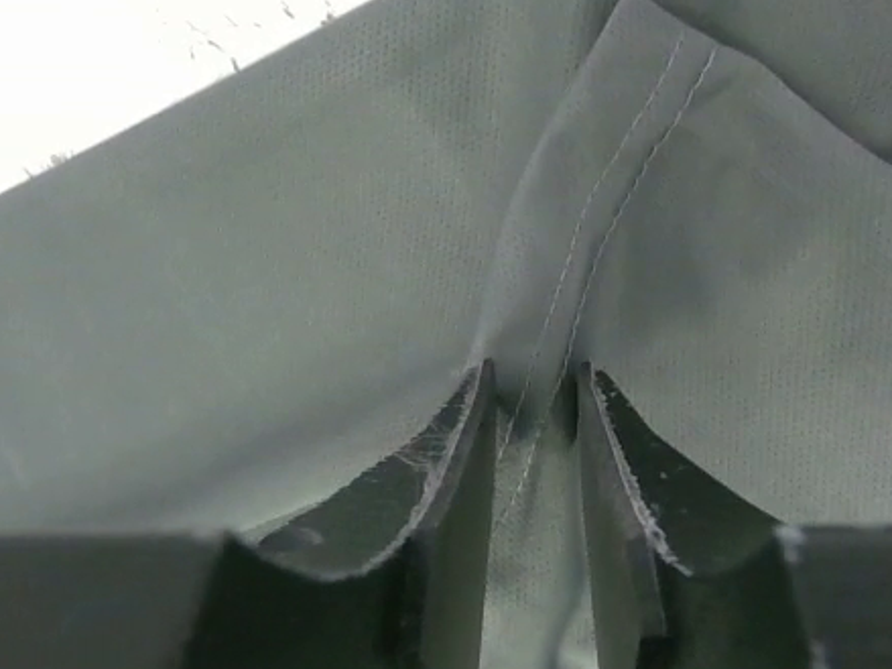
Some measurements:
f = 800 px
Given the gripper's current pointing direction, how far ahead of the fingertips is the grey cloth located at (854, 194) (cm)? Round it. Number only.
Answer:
3
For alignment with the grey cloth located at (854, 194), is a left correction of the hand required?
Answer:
no
